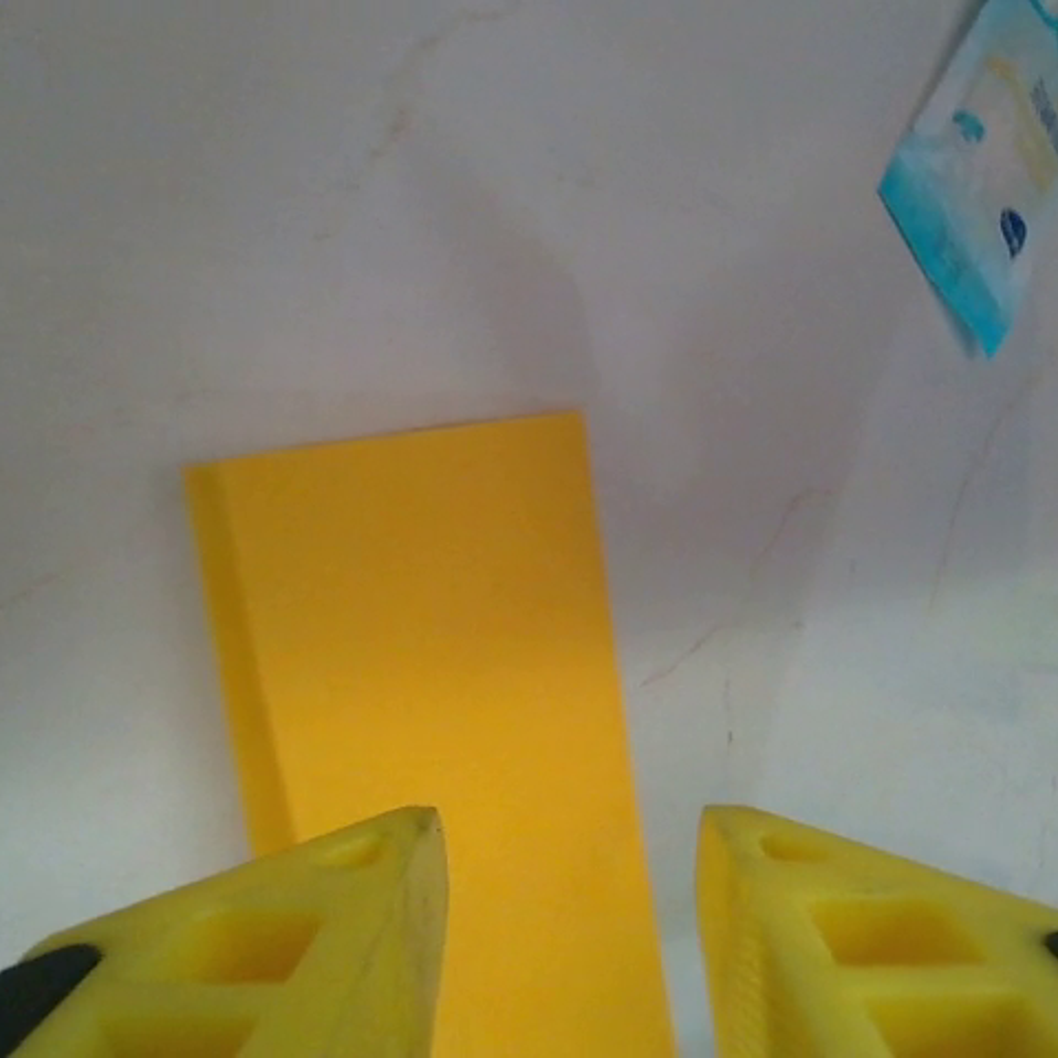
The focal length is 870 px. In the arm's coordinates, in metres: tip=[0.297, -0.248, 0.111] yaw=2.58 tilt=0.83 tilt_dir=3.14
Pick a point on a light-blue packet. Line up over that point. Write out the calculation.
Light-blue packet: at (1003, 159)
Where the gripper would land: (237, 701)
Gap right in the picture ≈ 0.294 m
Gap up in the picture ≈ 0.162 m
Picture right, in the arm's axes = (cos(yaw), sin(yaw)) = (cos(2.58), sin(2.58)) = (-0.846, 0.533)
Picture up, in the arm's axes = (-sin(yaw), cos(yaw)) = (-0.533, -0.846)
Move = gap right * picture right + gap up * picture up = 0.294 * (-0.846, 0.533) + 0.162 * (-0.533, -0.846) = (-0.335, 0.020) m
New position = tip + move = (0.297, -0.248) + (-0.335, 0.020) = (-0.038, -0.228) m
Length of the move = sqrt((-0.335)^2 + 0.020^2) = 0.336 m
Lined up before moving (within 0.02 m)? 0.336 >= 0.02, so no
